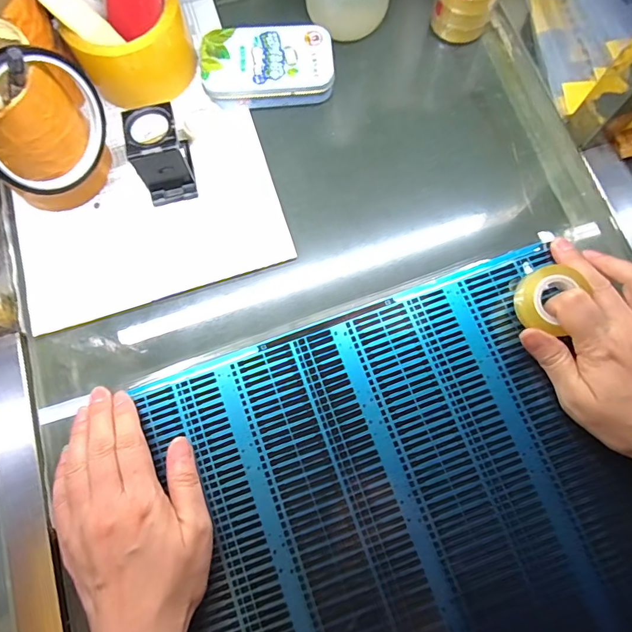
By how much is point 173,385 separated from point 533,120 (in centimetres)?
36.9

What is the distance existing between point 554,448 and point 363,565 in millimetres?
154

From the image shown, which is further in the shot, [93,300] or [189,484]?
[93,300]

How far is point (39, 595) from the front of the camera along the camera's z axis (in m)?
0.270

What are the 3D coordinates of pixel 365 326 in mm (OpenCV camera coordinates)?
(36, 9, 317)

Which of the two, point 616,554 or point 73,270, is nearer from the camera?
point 616,554

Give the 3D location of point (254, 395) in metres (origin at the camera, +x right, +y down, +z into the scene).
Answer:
(-0.045, 0.058, 0.303)

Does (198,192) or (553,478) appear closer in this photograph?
(553,478)

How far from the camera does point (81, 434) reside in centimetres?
27.9

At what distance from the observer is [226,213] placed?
34.6cm

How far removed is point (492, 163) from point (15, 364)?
41.2cm

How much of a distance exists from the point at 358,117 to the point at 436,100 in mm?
72

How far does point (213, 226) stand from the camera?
0.343 meters

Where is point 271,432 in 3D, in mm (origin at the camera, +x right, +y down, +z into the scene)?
(-32, 84, 296)

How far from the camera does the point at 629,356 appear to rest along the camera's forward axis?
10.57 inches

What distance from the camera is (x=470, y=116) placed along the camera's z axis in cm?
37.2

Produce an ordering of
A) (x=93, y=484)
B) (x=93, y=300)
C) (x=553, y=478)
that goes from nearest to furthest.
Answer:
(x=93, y=484) → (x=553, y=478) → (x=93, y=300)

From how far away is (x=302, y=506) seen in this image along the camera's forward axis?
28.3cm

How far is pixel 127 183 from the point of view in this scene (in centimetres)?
35.2

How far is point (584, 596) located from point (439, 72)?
1.381ft

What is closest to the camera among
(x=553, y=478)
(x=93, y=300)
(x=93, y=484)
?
(x=93, y=484)

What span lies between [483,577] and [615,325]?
0.185 metres

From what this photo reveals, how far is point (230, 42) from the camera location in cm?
36.1
